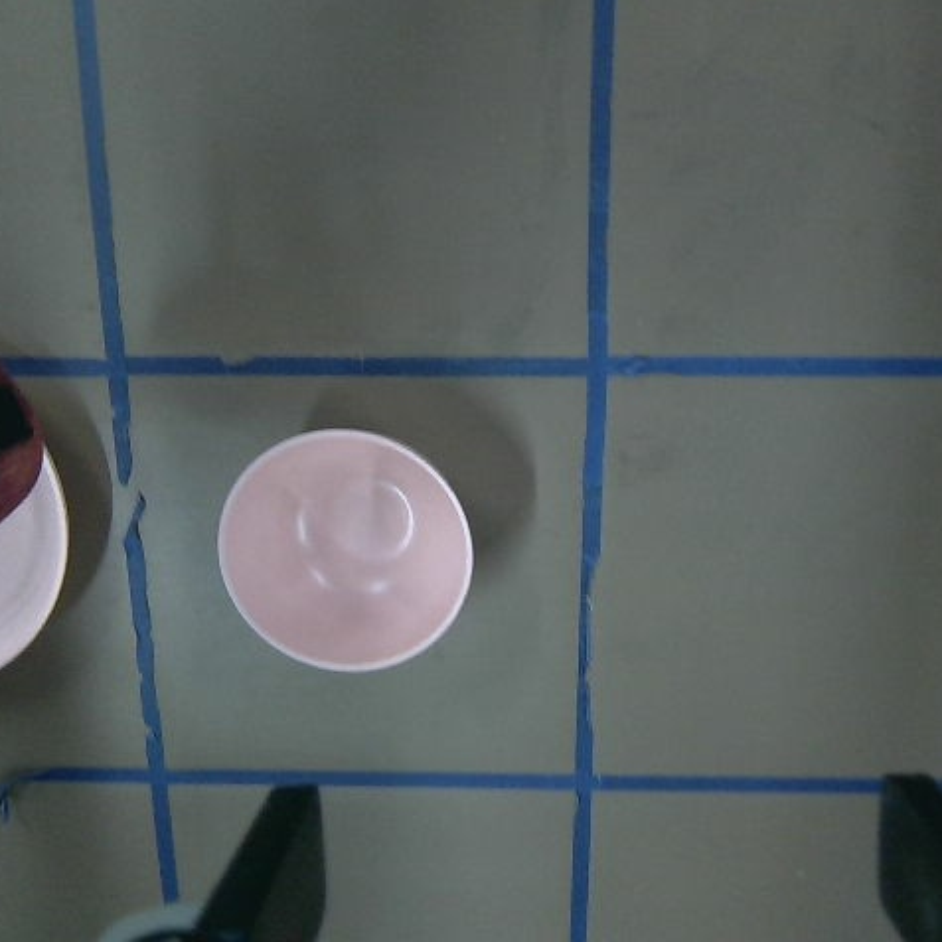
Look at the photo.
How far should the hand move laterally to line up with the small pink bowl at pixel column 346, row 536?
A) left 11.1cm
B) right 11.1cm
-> A)
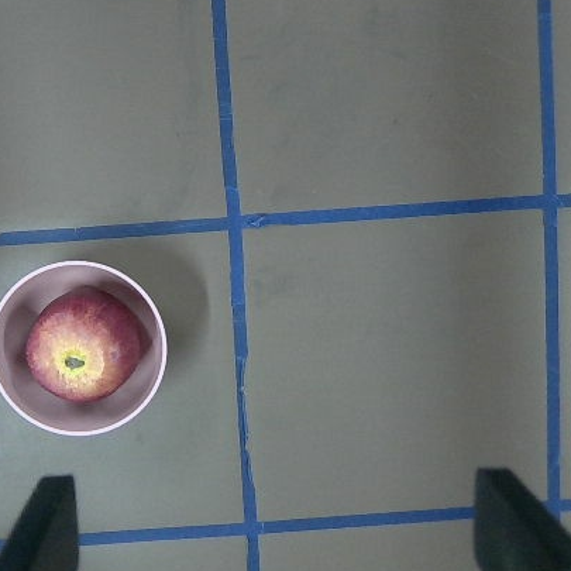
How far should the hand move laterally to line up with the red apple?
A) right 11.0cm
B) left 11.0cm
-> B)
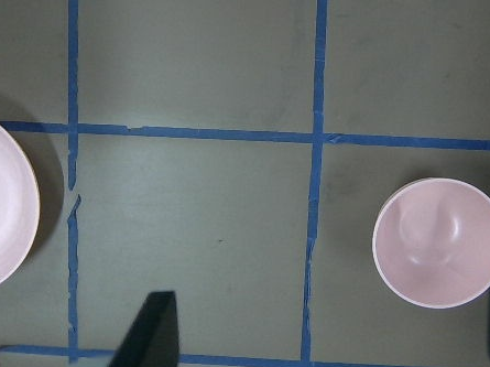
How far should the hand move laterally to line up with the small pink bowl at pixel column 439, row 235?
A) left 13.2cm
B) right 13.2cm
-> B)
